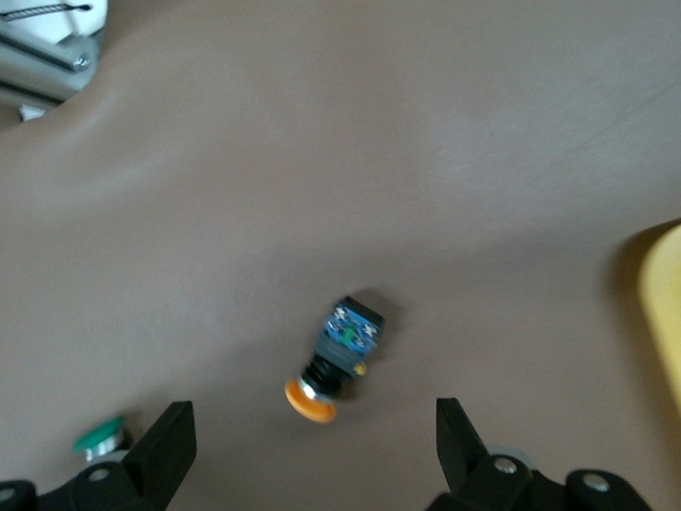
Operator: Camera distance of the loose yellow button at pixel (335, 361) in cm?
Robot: Roughly 27.3 centimeters.
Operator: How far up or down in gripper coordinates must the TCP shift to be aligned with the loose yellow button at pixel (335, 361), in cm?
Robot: Down: 2.2 centimeters.
